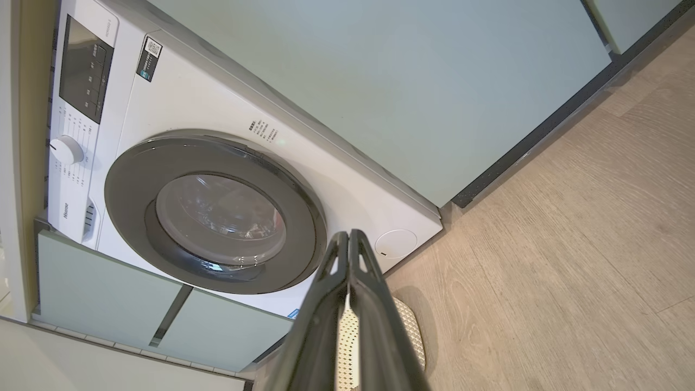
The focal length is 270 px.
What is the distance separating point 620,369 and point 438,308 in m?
0.326

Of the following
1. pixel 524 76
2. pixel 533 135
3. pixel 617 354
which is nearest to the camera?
pixel 617 354

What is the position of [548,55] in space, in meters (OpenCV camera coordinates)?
(0.356, -0.248, 0.452)

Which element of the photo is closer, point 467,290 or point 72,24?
point 72,24

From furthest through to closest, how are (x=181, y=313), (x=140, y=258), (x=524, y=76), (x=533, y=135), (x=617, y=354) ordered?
(x=181, y=313)
(x=140, y=258)
(x=533, y=135)
(x=524, y=76)
(x=617, y=354)

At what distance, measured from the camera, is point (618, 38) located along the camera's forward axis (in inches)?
17.30

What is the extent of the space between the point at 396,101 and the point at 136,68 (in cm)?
44.5

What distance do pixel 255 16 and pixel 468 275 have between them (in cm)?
64.7

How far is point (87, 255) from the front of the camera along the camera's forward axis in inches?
26.69

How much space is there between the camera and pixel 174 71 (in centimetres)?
42.5

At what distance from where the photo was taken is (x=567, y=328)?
0.406m

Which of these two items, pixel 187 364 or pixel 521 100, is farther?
pixel 187 364

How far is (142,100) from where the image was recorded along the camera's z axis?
1.479ft

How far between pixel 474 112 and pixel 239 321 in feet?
3.203

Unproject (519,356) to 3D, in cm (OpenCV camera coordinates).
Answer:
(29.6, 27.6, 44.2)

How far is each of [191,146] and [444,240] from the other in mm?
625

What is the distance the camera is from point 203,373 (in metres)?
1.192

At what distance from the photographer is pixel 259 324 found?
0.958 metres

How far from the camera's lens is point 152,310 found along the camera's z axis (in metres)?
0.869

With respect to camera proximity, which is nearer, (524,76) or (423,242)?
(524,76)

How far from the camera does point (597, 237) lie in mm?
430

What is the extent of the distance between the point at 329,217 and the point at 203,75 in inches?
15.02

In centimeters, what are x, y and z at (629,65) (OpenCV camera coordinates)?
(57.5, -26.7, 50.2)
